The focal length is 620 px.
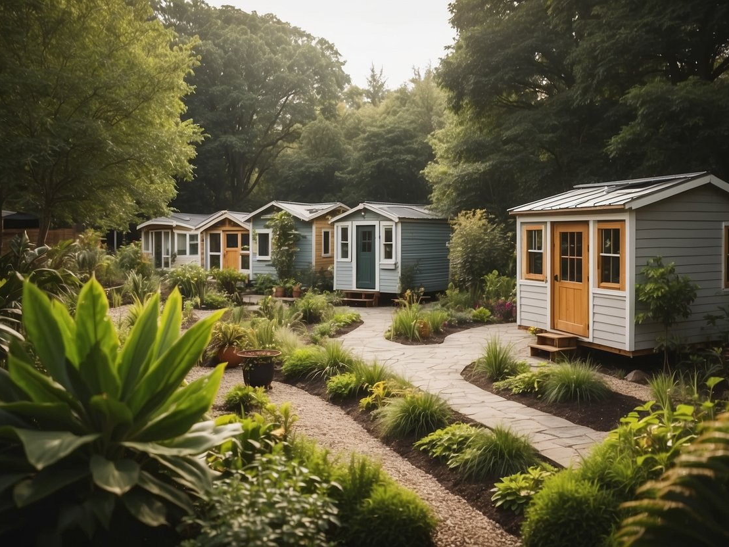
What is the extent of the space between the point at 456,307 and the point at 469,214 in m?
3.30

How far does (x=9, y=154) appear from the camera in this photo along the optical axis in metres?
12.3

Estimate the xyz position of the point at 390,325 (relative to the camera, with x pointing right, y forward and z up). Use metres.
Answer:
(0.55, 13.29, -1.10)

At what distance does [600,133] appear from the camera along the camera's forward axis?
18.0 meters

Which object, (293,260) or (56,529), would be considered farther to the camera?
(293,260)

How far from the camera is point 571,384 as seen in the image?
7.38 m

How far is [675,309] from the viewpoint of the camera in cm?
876

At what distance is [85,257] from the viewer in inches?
726

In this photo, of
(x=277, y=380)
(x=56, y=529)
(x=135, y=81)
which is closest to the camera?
(x=56, y=529)

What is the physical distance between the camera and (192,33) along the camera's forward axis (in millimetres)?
34666

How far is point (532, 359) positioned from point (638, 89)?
8.27 meters

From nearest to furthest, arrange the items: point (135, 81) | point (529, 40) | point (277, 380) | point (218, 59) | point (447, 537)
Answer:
point (447, 537) < point (277, 380) < point (135, 81) < point (529, 40) < point (218, 59)

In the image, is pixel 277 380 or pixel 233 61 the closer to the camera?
pixel 277 380

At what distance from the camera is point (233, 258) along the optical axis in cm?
2422

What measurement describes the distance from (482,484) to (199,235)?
863 inches

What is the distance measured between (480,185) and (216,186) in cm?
2288

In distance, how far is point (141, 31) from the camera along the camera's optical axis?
51.3 feet

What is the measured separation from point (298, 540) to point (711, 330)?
900cm

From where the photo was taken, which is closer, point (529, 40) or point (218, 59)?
point (529, 40)

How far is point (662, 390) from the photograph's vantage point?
254 inches

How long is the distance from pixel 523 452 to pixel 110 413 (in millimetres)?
3571

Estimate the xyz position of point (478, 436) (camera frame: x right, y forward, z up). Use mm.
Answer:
(993, 5405, -1413)

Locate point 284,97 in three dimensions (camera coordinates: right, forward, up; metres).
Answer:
(-4.69, 36.66, 10.36)
